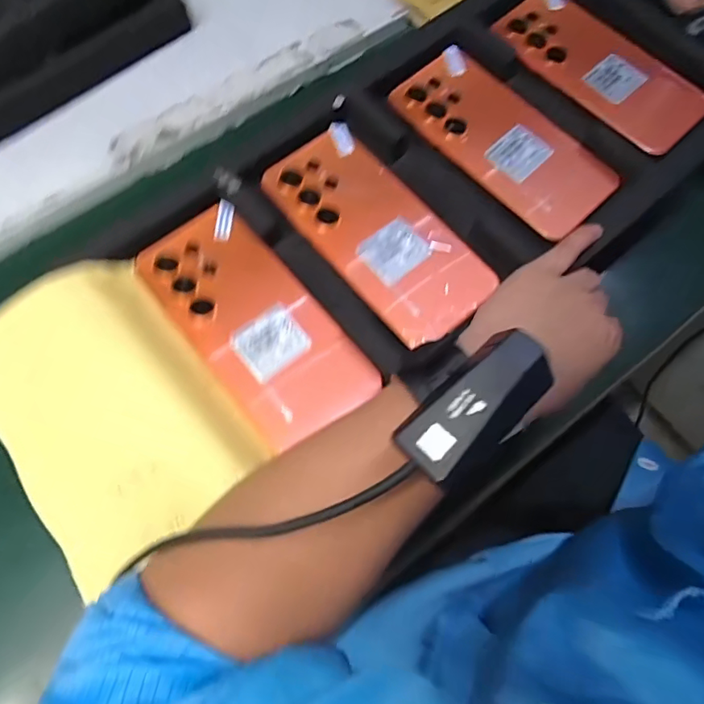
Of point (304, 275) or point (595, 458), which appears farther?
point (595, 458)

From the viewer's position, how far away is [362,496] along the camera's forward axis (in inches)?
8.52

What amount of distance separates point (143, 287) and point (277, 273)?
0.086m

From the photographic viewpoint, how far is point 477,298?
0.341m

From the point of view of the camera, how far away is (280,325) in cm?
33.9

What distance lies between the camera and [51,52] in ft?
1.489

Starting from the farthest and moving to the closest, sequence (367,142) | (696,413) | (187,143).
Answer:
(696,413), (187,143), (367,142)

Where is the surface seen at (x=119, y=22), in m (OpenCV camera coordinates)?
(-0.205, -0.291, 0.465)

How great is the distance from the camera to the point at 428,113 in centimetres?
39.4

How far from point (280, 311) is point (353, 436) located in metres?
0.111

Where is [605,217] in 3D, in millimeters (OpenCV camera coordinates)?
(172, -92, 359)

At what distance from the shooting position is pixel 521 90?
40.9cm

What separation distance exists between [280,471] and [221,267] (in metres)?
0.152

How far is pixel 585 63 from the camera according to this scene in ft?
1.345

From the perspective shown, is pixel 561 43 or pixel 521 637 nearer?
pixel 521 637

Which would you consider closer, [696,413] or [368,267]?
[368,267]

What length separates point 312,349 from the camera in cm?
33.4

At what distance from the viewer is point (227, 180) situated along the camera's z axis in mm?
358

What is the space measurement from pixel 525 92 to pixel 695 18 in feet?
0.560

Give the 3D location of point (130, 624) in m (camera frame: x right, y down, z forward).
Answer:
(-0.087, 0.107, 0.207)

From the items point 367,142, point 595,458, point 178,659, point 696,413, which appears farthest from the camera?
point 696,413

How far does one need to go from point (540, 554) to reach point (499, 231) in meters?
0.283

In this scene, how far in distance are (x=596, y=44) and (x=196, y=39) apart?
0.407 meters
